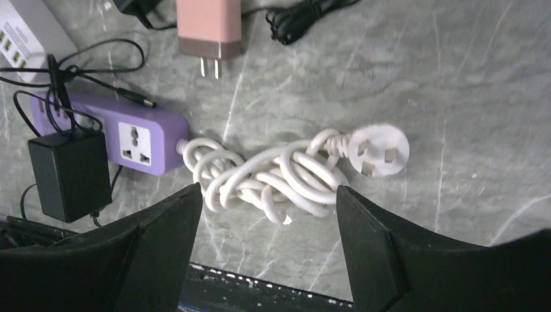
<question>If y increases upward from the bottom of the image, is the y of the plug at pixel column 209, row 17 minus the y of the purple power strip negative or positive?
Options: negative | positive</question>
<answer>positive</answer>
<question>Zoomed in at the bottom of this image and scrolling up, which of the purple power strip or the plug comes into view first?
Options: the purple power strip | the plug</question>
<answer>the purple power strip</answer>
